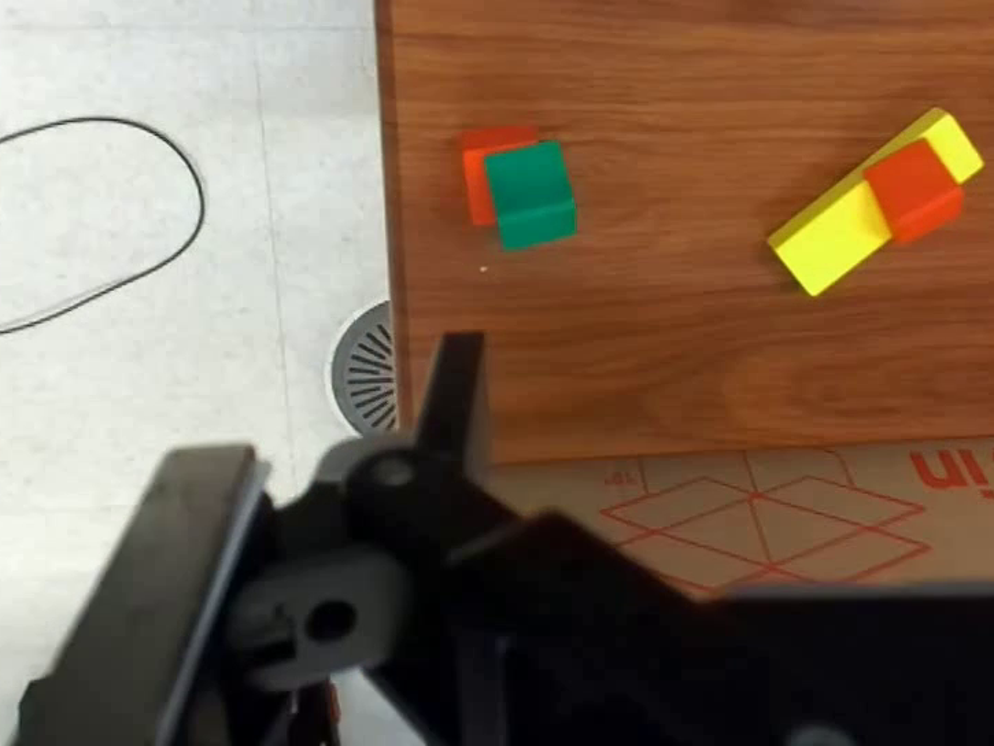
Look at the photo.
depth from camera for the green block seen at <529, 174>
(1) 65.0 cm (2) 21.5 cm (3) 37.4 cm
(3) 37.4 cm
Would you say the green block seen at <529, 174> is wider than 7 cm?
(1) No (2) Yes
(1) No
